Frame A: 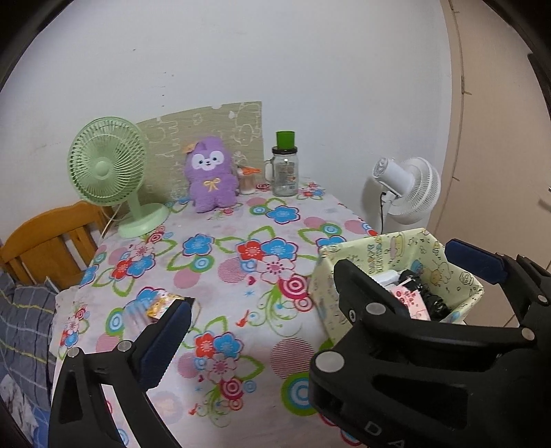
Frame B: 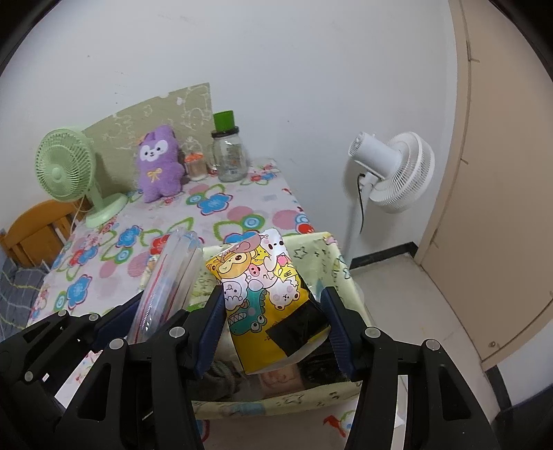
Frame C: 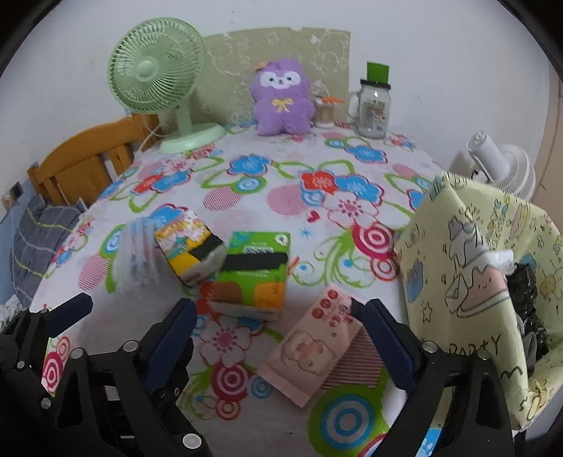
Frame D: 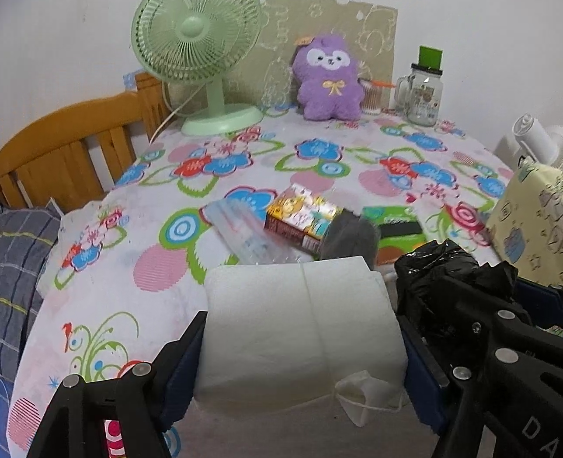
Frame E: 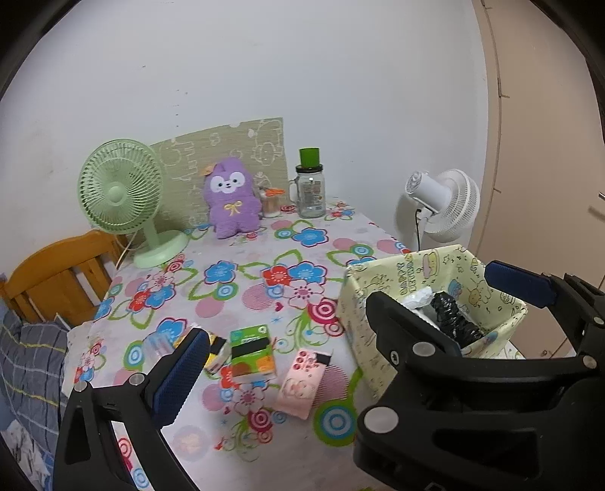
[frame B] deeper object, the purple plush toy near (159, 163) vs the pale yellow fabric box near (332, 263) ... purple plush toy
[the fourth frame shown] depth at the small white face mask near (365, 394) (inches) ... 3
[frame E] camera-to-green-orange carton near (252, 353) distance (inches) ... 10
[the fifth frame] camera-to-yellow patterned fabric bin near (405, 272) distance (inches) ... 11
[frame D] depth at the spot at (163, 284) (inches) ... 8
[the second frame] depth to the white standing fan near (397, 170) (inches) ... 22
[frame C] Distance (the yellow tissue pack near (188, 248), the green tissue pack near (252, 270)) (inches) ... 3
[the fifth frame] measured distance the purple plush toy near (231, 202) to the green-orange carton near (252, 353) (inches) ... 16
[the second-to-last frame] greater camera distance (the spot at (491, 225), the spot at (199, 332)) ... spot at (491, 225)
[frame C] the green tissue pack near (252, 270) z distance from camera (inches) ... 6
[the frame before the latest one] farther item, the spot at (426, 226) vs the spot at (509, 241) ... spot at (426, 226)
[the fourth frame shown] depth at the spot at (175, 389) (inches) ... 3
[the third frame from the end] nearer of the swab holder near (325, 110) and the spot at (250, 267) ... spot at (250, 267)
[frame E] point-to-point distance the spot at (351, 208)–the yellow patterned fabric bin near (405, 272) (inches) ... 17
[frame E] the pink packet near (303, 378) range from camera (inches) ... 10
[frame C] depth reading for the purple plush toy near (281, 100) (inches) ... 16
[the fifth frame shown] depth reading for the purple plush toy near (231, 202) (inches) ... 22
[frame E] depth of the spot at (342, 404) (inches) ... 9
